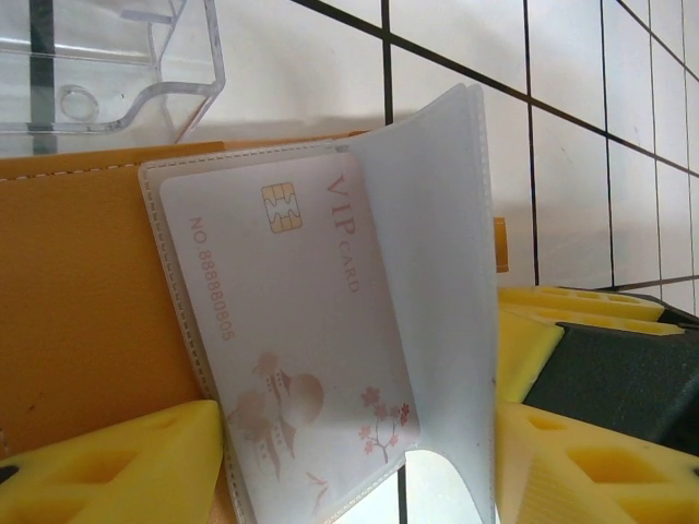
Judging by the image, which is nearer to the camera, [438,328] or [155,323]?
[155,323]

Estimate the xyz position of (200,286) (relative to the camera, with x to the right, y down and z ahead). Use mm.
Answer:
(-30, 4, 88)

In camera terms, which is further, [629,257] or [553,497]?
[629,257]

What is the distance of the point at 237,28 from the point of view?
0.374 ft

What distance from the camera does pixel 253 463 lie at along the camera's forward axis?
9.4 centimetres

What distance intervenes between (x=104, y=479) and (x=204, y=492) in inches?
0.89

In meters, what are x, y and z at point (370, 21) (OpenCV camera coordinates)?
(0.008, -0.082, 0.145)

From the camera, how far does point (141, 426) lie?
78mm

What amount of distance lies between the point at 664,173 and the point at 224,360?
0.405m

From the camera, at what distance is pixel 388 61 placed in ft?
0.492

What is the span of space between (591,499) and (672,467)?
1.8 cm

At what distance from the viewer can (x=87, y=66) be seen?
0.298 feet

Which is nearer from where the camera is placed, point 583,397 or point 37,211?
point 37,211

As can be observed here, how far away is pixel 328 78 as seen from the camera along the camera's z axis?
0.133 meters

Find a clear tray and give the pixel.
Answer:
(98, 66)

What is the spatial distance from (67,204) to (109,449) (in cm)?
4.4

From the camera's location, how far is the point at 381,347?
0.116 meters

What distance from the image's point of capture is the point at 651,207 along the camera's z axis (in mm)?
330
